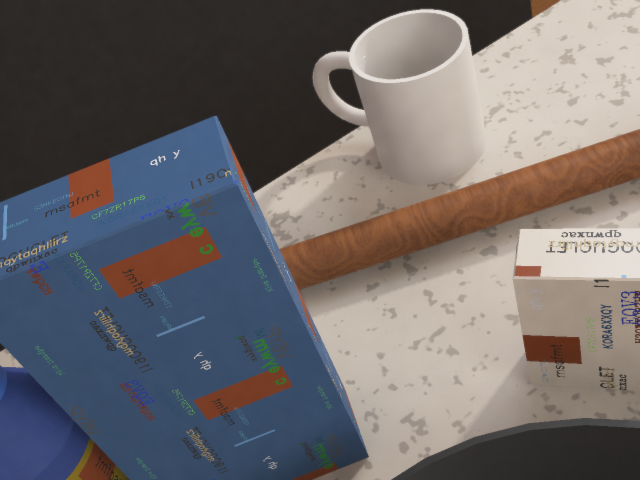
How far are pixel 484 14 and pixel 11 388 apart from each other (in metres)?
0.738

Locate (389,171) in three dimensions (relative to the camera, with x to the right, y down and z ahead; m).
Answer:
(0.042, -0.041, 0.492)

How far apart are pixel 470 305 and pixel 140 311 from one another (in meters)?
0.195

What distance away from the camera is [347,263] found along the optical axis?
0.436 metres

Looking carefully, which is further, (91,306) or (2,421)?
(2,421)

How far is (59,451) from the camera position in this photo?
0.311m

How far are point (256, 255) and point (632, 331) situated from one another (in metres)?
0.159

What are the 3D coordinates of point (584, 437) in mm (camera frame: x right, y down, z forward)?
(100, 74, 308)

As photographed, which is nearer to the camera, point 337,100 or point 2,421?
point 2,421

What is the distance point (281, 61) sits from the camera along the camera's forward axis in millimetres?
807

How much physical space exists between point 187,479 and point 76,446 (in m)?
0.052

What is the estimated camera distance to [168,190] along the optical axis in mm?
257

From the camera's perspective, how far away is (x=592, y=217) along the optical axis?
0.431 m

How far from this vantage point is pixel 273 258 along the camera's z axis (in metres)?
0.277

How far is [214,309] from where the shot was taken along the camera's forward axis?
0.284 metres

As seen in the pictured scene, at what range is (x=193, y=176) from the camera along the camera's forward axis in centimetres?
25.9

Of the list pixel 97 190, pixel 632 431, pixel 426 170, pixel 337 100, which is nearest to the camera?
pixel 97 190

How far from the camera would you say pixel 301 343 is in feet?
1.010

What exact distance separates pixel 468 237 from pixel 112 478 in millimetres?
222

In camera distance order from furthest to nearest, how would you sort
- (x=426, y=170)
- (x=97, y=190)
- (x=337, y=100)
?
1. (x=337, y=100)
2. (x=426, y=170)
3. (x=97, y=190)

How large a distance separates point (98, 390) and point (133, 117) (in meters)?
0.500

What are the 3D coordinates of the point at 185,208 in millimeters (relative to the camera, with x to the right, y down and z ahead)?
(-41, -10, 252)

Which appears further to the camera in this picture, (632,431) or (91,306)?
(632,431)
